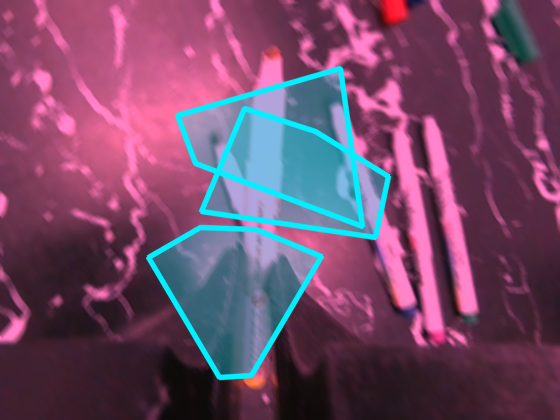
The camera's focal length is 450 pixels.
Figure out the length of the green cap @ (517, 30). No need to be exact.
42 mm
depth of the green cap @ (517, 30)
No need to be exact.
277 mm
